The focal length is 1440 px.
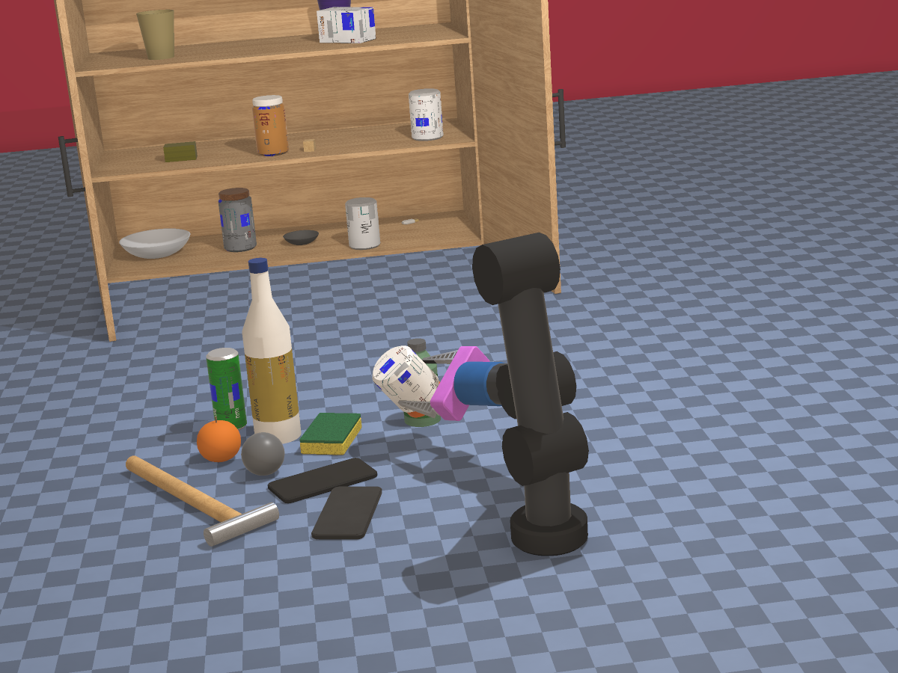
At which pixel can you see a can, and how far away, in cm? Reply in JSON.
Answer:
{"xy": [227, 386], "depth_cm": 236.8}

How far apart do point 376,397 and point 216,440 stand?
35.1 centimetres

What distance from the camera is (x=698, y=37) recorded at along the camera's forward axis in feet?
16.553

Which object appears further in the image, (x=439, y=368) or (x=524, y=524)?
(x=439, y=368)

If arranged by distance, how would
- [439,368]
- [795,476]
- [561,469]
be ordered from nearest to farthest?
1. [561,469]
2. [795,476]
3. [439,368]

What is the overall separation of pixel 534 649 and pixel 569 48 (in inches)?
141.26

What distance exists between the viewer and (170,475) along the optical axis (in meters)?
2.192

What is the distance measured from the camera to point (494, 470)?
2.182 meters

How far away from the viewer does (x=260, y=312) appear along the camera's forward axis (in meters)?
2.276

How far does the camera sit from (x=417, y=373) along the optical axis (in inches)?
87.29

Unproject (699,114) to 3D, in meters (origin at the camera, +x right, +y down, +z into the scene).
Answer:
(0.811, -0.718, 4.659)

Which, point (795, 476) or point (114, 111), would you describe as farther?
point (114, 111)

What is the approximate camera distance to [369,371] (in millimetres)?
2627

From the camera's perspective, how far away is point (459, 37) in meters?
3.239

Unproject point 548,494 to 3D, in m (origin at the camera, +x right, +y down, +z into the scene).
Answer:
(0.131, 0.209, 1.905)

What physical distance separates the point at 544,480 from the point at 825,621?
0.400m

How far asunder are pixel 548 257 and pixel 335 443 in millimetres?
585

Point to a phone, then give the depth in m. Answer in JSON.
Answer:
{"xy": [322, 480], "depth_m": 2.172}

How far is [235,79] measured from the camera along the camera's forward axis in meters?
3.481
